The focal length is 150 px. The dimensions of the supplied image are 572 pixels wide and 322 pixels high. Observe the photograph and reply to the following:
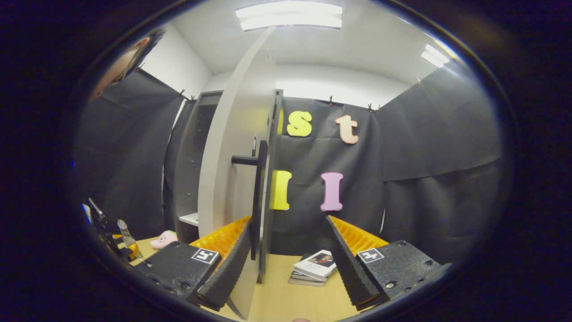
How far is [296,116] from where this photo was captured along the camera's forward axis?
0.988 metres

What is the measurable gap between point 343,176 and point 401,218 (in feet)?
1.566

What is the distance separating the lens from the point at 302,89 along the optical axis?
1.335 meters

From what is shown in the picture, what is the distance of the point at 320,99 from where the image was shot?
1.036m

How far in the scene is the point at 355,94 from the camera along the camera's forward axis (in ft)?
4.242

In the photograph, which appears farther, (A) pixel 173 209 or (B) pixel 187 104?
(B) pixel 187 104

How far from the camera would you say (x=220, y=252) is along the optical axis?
0.074 m

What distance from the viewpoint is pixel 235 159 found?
0.139 m

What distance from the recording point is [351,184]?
794 millimetres

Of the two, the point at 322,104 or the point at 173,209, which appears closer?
the point at 173,209

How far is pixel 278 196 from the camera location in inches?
31.71

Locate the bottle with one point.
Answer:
(127, 235)

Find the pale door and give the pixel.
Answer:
(237, 170)

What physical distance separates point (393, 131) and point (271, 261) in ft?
3.729

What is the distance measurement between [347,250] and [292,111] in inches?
41.98

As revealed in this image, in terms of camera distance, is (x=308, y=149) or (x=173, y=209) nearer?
(x=173, y=209)

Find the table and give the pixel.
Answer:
(290,295)

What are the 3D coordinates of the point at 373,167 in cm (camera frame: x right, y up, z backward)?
(54.7, -2.4, -81.3)

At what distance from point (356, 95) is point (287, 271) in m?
1.790

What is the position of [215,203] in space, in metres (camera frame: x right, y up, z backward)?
(-0.061, -0.038, -0.107)
